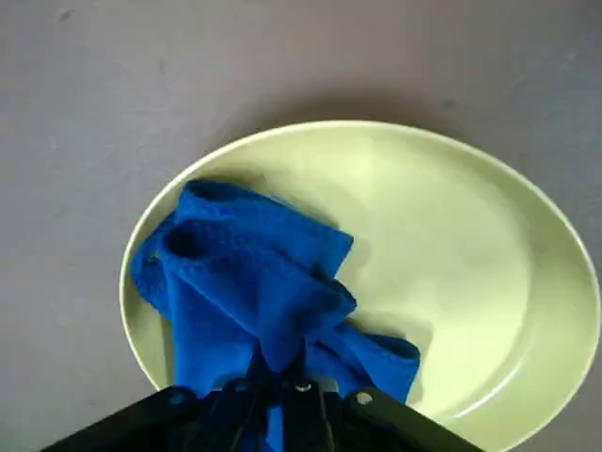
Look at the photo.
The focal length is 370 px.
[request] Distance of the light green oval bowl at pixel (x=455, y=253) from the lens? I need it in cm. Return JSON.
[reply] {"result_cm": 16.5}
